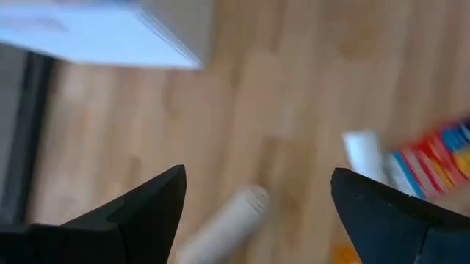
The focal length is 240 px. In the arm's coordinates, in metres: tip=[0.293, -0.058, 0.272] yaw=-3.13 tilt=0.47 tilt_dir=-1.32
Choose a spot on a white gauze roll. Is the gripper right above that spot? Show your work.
White gauze roll: pixel (219, 227)
Where the gripper would land: (265, 163)
Error right in the image ≈ -0.066 m
Error up in the image ≈ -0.091 m
Image right, in the arm's axes = (cos(yaw), sin(yaw)) = (cos(-3.13), sin(-3.13)) = (-1.000, -0.012)
Image up, in the arm's axes = (-sin(yaw), cos(yaw)) = (0.012, -1.000)
Move = error right × image right + error up × image up = -0.066 × (-1.000, -0.012) + (-0.091) × (0.012, -1.000) = (0.065, 0.092) m
Target = tip + move = (0.293, -0.058) + (0.065, 0.092) = (0.358, 0.034) m
Distance to move = √(0.065² + 0.092²) = 0.113 m
Lined up (within 0.02 m)? 0.113 ≥ 0.02, so no
